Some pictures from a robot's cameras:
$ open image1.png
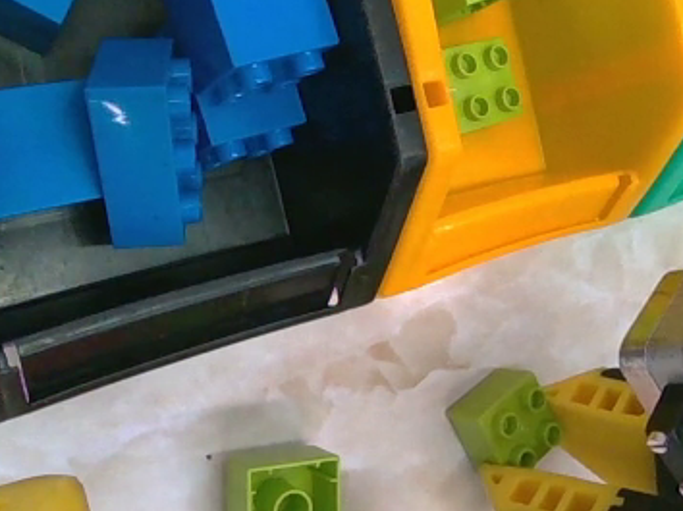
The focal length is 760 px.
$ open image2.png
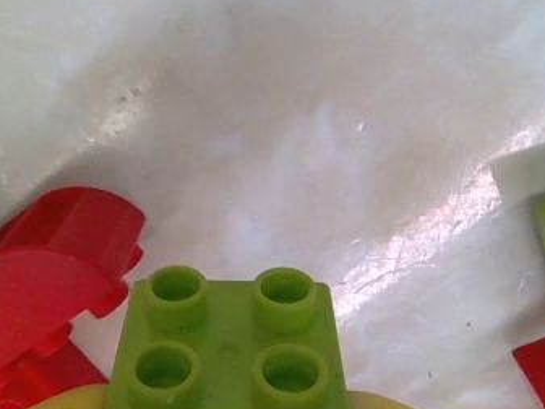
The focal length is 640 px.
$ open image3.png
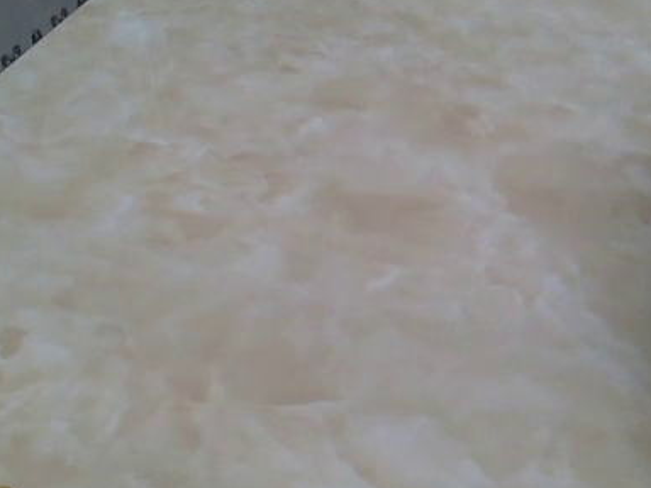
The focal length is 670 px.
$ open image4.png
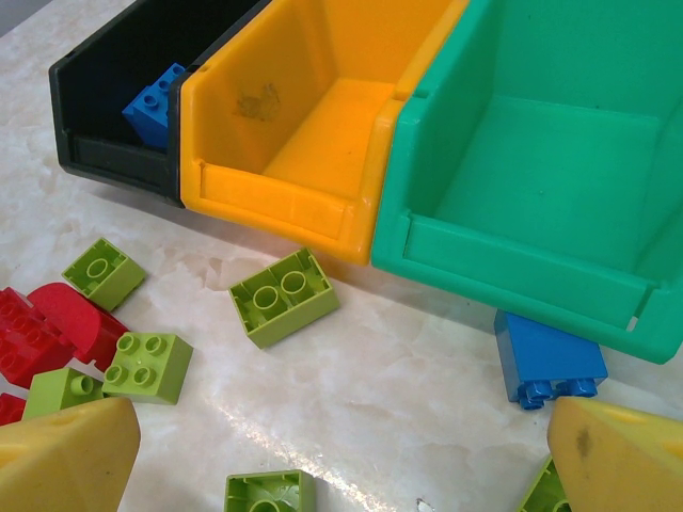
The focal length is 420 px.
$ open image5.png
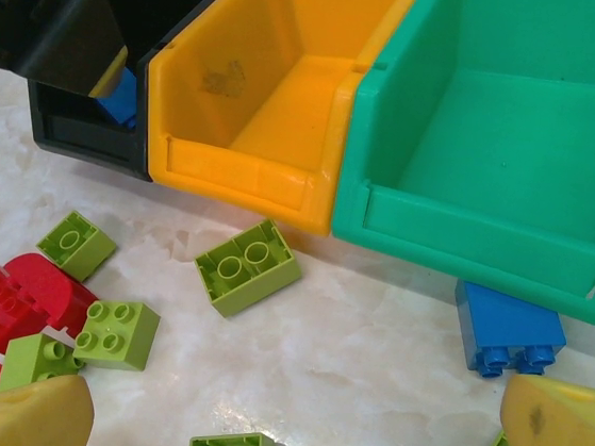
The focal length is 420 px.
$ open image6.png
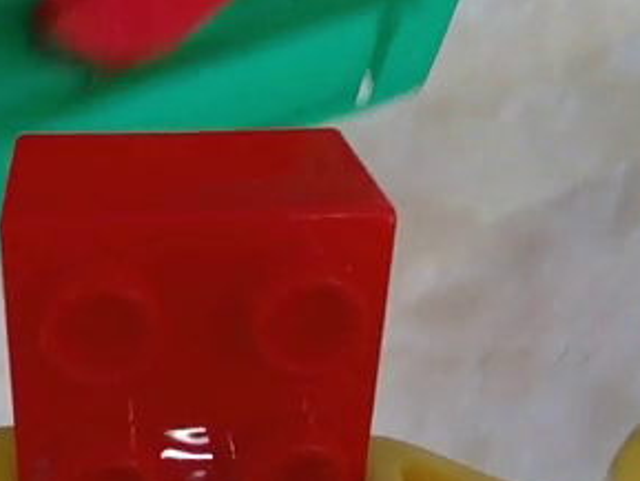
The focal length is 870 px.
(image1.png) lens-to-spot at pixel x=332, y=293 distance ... 230 millimeters
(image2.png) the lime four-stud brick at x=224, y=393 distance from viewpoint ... 82 millimeters
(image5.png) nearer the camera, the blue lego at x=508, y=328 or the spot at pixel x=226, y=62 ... The blue lego at x=508, y=328
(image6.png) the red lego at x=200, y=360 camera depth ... 75 millimeters
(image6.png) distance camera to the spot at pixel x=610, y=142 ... 263 millimeters
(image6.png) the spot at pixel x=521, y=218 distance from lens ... 252 millimeters
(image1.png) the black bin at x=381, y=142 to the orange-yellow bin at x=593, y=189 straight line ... 110 millimeters
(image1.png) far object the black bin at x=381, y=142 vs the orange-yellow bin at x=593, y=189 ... The orange-yellow bin
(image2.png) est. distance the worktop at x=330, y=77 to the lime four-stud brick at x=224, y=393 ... 75 millimeters
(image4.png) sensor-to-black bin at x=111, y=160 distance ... 271 millimeters
